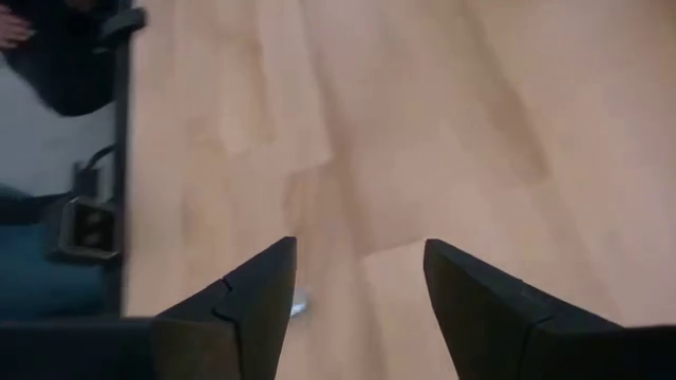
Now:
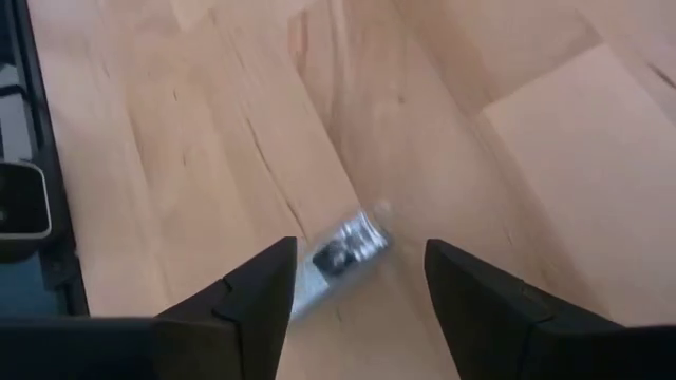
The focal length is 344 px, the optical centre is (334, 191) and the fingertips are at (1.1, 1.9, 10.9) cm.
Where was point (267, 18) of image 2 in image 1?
[276, 168]
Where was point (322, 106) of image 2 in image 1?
[291, 226]
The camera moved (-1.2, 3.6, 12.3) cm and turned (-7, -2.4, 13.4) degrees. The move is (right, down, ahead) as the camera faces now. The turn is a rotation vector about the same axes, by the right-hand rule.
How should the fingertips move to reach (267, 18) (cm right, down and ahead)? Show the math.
Same point in image 1: (276, 168)
Lens distortion: small
With the camera's turn undone = (276, 168) rotated by (7, 2.4, -13.4) degrees = (281, 138)
Parallax in y = 138 - 18 = 120 px
Pixels from centre = 138 - 191 = -53 px
Depth = (focal length · move down - pixels from centre · move ahead) / parallax = (344 · 3.6 - (-53) · 12.3) / 120 = (1238.4 - (-651.9)) / 120 = 1890.3 / 120 = 15.8 cm
Right of the camera = (x - centre x) · depth / focal length = (267 - 334) · 15.8 / 344 = -3.1 cm
Down from the camera = (y - centre y) · depth / focal length = (18 - 191) · 15.8 / 344 = -7.9 cm
Offset = (right, down, depth) - fingertips = (-3.1, -7.9, 15.8) - (1.1, 1.9, 10.9) = (-4.2, -9.8, 4.9) cm
If I closed now, would that point be between the fingertips? no
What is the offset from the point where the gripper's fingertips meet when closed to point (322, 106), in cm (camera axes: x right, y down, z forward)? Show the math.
Same point in image 1: (291, 226)
Lens distortion: small
With the camera's turn undone = (291, 226) rotated by (7, 2.4, -13.4) degrees = (310, 191)
Parallax in y = 191 - 106 = 85 px
Pixels from centre = 191 - 191 = 0 px
Depth = (focal length · move down - pixels from centre · move ahead) / parallax = (344 · 3.6 - 0 · 12.3) / 85 = (1238.4 - 0) / 85 = 1238.4 / 85 = 14.6 cm
Right of the camera = (x - centre x) · depth / focal length = (322 - 334) · 14.6 / 344 = -0.5 cm
Down from the camera = (y - centre y) · depth / focal length = (106 - 191) · 14.6 / 344 = -3.6 cm
Offset = (right, down, depth) - fingertips = (-0.5, -3.6, 14.6) - (1.1, 1.9, 10.9) = (-1.6, -5.5, 3.7) cm
If I closed now, would that point be between the fingertips? no
